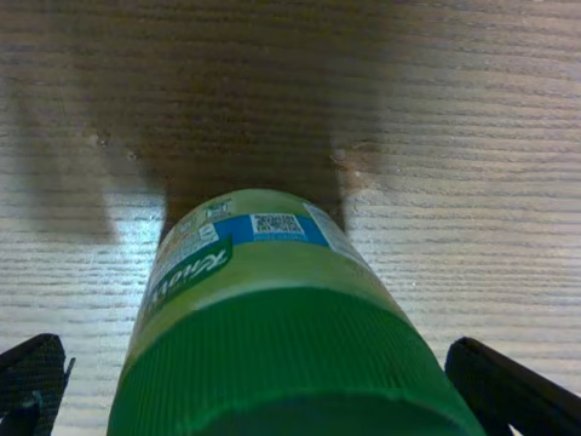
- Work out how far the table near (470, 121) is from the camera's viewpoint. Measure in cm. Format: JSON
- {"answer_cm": 13.2}
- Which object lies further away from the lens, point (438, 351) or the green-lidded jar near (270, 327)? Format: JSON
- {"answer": "point (438, 351)"}
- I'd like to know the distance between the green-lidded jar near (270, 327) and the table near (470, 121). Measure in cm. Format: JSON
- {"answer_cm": 10.5}
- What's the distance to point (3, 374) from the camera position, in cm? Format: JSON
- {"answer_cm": 7.0}
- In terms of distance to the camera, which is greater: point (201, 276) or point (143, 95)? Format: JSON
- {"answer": "point (143, 95)"}
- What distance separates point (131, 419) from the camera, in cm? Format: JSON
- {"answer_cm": 5.6}
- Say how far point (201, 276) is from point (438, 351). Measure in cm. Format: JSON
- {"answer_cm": 12.5}
